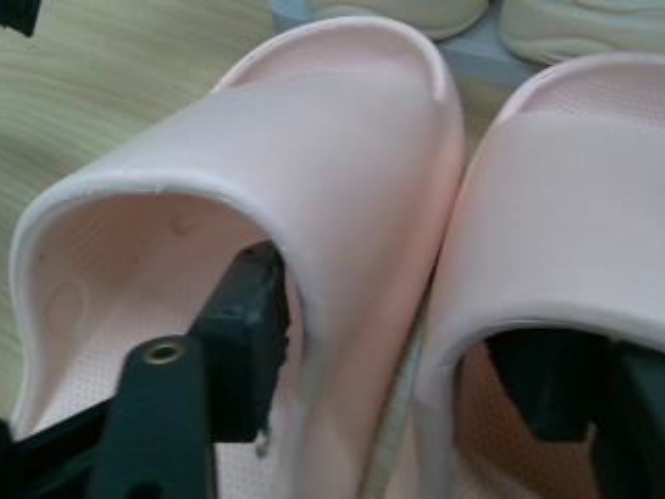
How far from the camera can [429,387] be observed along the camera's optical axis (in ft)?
0.27

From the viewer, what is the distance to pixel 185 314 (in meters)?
0.16

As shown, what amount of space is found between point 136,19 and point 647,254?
0.30m

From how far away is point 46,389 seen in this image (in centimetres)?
13.5

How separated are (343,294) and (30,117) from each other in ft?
0.77

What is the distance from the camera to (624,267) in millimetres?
71

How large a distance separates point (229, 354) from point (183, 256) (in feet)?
0.33

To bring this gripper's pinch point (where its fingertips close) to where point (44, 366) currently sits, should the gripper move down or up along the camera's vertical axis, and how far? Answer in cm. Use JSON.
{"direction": "down", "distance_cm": 2.6}

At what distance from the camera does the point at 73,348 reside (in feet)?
0.46

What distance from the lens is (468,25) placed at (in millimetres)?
195

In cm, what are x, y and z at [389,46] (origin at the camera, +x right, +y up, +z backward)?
(2.1, 7.5, -16.6)

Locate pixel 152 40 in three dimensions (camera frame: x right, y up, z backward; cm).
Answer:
(-10.2, 11.9, -25.9)

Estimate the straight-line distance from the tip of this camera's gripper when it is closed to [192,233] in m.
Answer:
0.09

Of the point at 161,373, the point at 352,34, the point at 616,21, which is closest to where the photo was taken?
the point at 161,373

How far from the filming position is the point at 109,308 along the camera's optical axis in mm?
149

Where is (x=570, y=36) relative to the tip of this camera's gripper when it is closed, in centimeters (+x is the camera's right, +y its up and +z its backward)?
(6.7, 8.0, -3.5)

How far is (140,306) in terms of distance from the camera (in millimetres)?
155

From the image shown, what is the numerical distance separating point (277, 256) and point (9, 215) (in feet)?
0.57

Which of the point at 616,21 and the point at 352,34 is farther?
the point at 352,34

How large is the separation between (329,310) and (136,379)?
0.04 metres

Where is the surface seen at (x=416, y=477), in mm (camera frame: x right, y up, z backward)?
(19, -52, -101)

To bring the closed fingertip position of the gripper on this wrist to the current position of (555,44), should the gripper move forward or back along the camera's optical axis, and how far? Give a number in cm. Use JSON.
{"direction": "forward", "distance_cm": 4.0}

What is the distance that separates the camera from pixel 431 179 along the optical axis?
0.14 metres

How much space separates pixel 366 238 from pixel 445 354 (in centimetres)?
3.0

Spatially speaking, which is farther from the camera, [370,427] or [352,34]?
[352,34]

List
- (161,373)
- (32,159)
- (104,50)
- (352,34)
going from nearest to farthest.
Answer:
(161,373) < (352,34) < (32,159) < (104,50)

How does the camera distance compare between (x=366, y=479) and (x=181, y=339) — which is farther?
(x=366, y=479)
